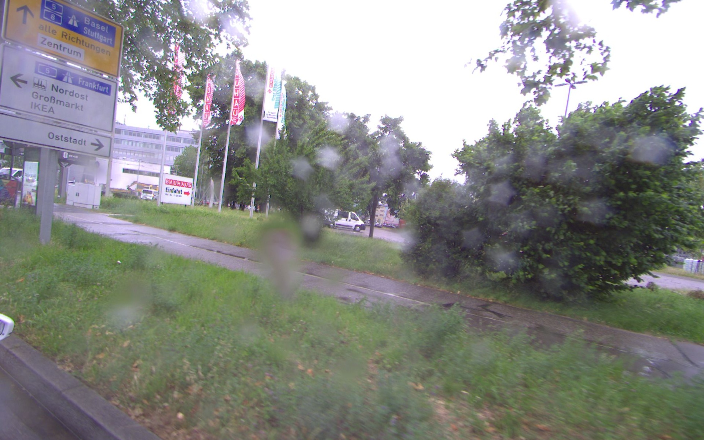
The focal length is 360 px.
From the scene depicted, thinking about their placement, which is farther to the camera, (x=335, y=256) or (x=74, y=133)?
(x=335, y=256)

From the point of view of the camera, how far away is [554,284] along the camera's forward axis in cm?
795

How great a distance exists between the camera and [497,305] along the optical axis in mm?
8030

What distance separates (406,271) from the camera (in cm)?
1112

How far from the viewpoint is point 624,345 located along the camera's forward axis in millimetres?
6050

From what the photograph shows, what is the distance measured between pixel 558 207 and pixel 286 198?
890 centimetres

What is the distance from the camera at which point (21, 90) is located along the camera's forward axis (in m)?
6.94

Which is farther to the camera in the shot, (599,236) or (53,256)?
(599,236)

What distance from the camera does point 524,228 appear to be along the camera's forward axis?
820 centimetres

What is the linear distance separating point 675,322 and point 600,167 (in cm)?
362

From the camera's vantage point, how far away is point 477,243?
10301 mm

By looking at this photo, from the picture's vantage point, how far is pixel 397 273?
35.2 feet

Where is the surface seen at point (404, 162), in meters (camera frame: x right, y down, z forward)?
(2.97, -3.75, 21.04)

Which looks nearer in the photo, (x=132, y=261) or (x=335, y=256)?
(x=132, y=261)

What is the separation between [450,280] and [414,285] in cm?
140

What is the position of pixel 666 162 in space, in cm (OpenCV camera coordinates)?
(651, -134, 752)

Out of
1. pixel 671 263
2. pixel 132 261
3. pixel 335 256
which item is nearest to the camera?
pixel 132 261

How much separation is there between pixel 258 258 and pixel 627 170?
30.0 ft

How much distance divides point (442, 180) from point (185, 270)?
7.68 m

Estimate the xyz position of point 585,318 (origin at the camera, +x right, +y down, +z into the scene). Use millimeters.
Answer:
(4913, 1801, 7669)

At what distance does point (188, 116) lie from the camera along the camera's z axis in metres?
8.78

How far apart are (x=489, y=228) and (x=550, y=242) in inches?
61.1

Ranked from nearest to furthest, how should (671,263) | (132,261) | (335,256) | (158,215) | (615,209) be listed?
(132,261), (615,209), (671,263), (335,256), (158,215)
